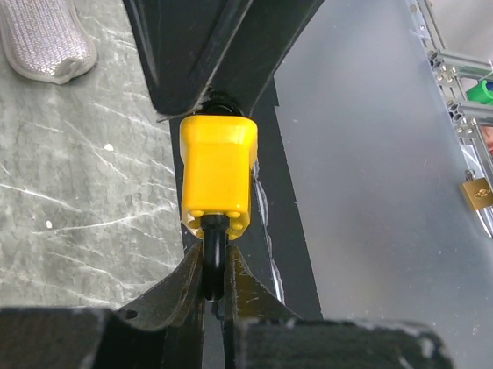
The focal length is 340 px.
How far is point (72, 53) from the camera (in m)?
0.39
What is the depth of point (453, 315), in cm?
49.1
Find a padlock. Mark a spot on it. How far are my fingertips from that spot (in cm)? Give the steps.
Where the fingertips would meet: at (218, 253), depth ≈ 14.9 cm
Padlock: at (475, 188), depth ≈ 58.0 cm
Forward = object depth - fingertip depth = 58.0 - 14.9 = 43.1 cm
Right of the fingertips ≈ 42.2 cm
Down from the fingertips ≈ -5.8 cm
Total distance = √(forward² + right² + down²) = √(43.1² + 42.2² + (-5.8)²) = 60.6 cm
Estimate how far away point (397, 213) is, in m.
0.51
